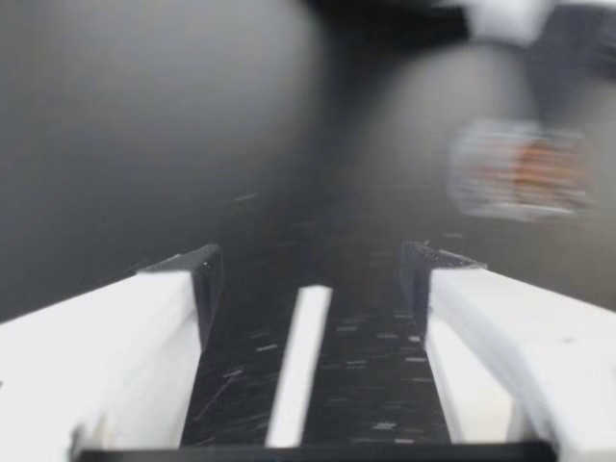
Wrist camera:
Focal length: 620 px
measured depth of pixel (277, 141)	39.2 cm
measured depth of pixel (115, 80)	39.3 cm
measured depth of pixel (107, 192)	33.7 cm
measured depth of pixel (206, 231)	33.4 cm
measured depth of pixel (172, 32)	43.7 cm
